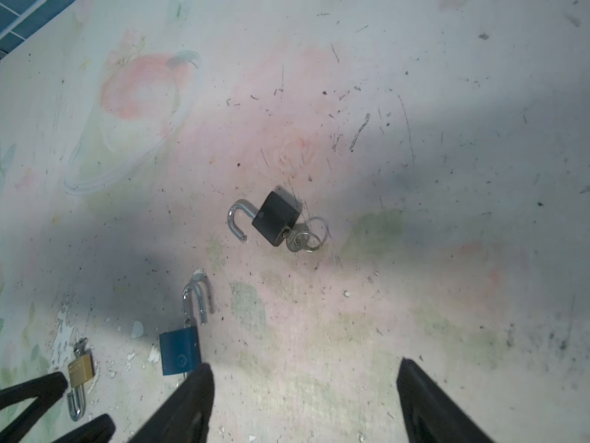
Is it point x=90, y=209 or point x=521, y=167 that's closer to the camera?

Point x=521, y=167.

Point x=230, y=45 to point x=23, y=183, how far?

17.1 in.

Estimate the distance from the camera to point x=69, y=124.

15.2 in.

What is the depth value of point x=549, y=280?

5.2 in.

How far is point x=166, y=168 from where the picture was taken?

11.0 in.

What distance is point x=23, y=183 from the camera at?

17.0 in.

depth of point x=230, y=45

10.2 in.

